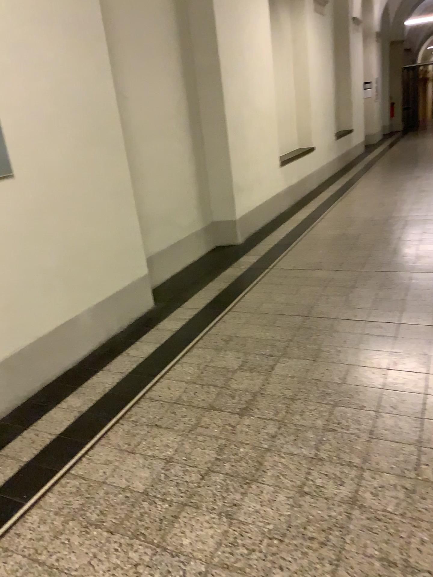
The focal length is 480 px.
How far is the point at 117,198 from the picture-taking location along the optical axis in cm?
354

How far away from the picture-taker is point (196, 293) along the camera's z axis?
13.5 ft

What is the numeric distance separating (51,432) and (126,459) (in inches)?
19.6

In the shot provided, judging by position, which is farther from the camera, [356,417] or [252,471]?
[356,417]

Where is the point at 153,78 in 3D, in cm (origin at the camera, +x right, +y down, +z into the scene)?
(-56, -183, 431)

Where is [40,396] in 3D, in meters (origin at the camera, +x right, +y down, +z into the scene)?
(-1.01, 0.66, 2.77)

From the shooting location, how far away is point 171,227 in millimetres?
4762

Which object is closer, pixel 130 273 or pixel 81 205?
pixel 81 205

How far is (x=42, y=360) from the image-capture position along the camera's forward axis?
2.91m

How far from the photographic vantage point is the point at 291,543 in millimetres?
1652

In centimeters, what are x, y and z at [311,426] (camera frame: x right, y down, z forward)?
(45, 67, 223)

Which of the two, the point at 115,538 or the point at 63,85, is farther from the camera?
the point at 63,85

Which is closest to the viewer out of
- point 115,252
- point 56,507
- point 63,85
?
point 56,507

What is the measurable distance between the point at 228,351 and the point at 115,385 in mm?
725

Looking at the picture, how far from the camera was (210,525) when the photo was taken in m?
1.75

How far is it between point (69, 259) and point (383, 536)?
2327 millimetres

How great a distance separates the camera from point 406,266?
4.11m

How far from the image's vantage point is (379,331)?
9.94 feet

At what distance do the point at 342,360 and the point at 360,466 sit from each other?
0.87 meters

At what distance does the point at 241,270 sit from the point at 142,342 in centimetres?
151

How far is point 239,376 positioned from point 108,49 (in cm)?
269

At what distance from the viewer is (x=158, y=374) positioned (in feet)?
9.38

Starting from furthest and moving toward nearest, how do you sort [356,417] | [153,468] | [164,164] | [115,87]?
[164,164]
[115,87]
[356,417]
[153,468]
